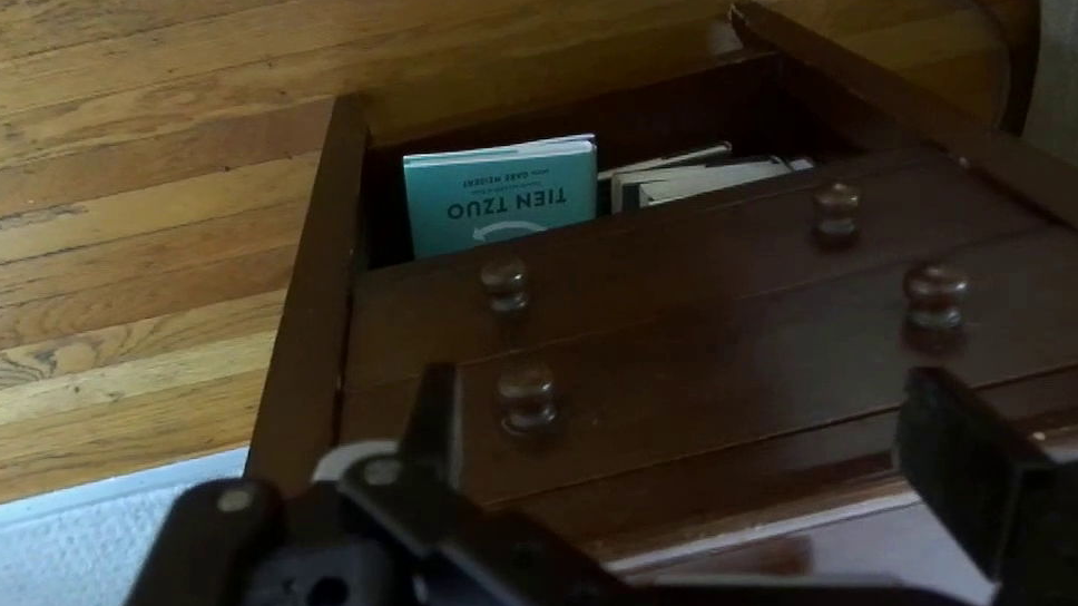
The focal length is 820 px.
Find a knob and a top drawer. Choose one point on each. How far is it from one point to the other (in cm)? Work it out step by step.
Knob: at (502, 272), depth ~ 44.5 cm
Top drawer: at (691, 255), depth ~ 46.2 cm
Offset across the image ~ 10.7 cm
Depth offset = 46.2 - 44.5 = 1.7 cm
Total distance = sqrt(offset across the image**2 + depth offset**2) = sqrt(10.7**2 + 1.7**2) = 10.8 cm
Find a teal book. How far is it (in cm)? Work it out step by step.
Pixel: (488, 194)
Opposite edges: (407, 207), (595, 185)
Span in pixels = sqrt((595 - 407)**2 + (207 - 185)**2) = 189 px
Physical span ~ 16.1 cm
Depth = focal length * physical span / span in pixels = 820 * 16.1 / 189 = 69.9 cm
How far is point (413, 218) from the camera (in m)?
0.694
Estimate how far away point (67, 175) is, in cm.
88.6
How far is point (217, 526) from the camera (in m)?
0.101
